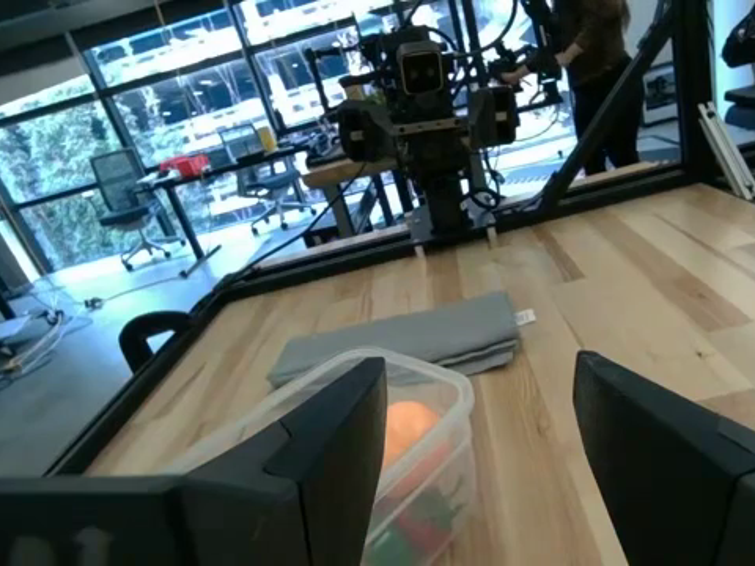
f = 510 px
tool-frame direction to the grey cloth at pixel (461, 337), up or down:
down
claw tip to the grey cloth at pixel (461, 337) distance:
36.8 cm
